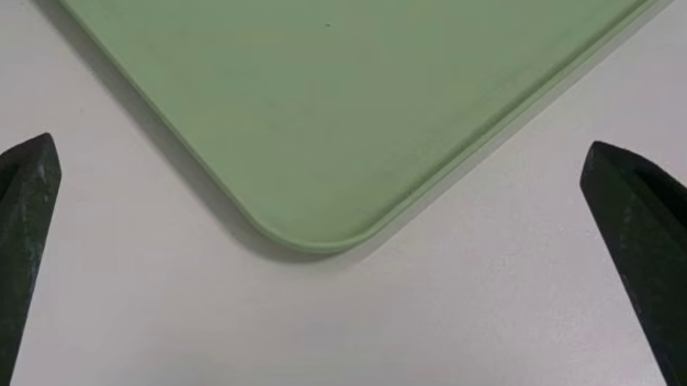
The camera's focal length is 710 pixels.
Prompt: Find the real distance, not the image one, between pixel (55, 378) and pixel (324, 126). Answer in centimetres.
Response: 14.3 centimetres.

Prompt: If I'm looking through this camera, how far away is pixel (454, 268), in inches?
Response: 11.1 inches.

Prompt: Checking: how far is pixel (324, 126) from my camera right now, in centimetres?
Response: 29.7 centimetres.

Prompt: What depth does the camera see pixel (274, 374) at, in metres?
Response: 0.256 metres.

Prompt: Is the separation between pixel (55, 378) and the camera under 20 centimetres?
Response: No.

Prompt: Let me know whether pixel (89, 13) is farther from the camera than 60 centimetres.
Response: No.

